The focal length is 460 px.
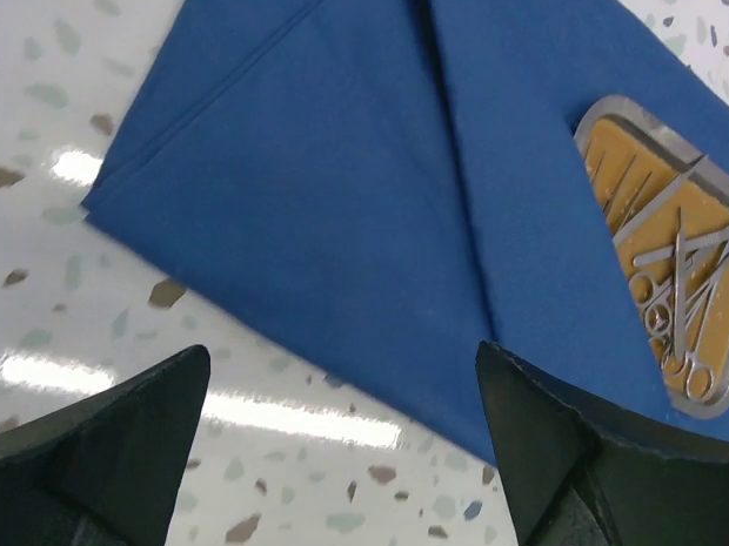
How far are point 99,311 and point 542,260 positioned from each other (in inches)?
9.94

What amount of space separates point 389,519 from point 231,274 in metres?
0.190

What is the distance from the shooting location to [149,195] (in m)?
0.232

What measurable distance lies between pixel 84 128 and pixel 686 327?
44.2 cm

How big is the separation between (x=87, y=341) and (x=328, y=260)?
0.428ft

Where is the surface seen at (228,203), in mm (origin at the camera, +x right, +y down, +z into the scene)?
(-73, -37, 245)

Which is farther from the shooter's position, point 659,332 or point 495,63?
point 659,332

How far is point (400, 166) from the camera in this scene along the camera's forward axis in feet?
0.898

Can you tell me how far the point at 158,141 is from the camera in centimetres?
23.1

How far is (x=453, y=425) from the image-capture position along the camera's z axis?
0.303 metres

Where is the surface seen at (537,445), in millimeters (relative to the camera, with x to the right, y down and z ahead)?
(38, 38, 99)

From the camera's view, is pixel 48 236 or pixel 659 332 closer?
pixel 48 236

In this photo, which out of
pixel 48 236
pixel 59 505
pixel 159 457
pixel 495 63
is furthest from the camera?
pixel 495 63

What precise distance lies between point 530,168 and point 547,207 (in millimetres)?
26

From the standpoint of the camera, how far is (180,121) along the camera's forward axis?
9.19 inches

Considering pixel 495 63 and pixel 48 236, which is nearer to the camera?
pixel 48 236

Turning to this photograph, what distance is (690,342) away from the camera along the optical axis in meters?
0.375

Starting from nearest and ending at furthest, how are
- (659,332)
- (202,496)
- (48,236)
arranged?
(48,236) < (202,496) < (659,332)

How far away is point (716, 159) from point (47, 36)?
46.3cm

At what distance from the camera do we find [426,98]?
276 millimetres

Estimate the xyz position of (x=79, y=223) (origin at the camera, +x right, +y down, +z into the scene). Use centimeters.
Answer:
(-14.0, -2.4, 22.4)

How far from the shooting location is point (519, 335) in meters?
0.290

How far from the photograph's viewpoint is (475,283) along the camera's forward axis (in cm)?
29.0
